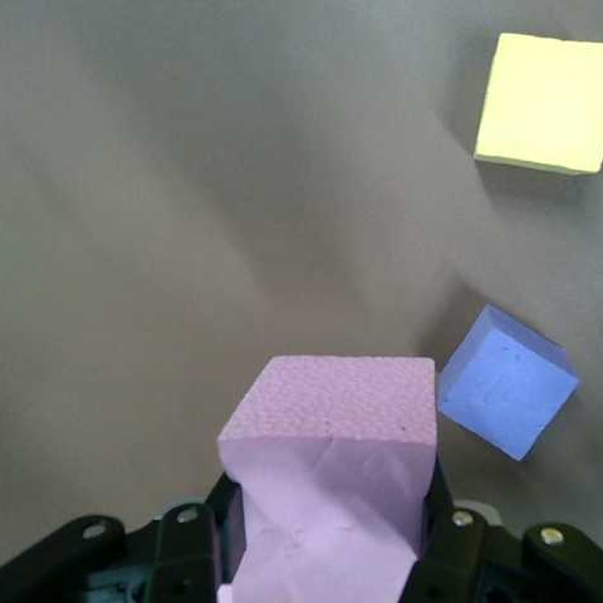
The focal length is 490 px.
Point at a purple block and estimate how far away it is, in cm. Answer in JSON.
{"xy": [508, 380], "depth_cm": 28.0}
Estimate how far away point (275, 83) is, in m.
0.323
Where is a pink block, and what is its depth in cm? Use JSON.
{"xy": [329, 440], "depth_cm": 12.6}
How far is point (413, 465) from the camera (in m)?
0.126
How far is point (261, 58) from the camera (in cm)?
32.1
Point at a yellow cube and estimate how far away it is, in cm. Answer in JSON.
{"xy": [553, 88], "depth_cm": 23.9}
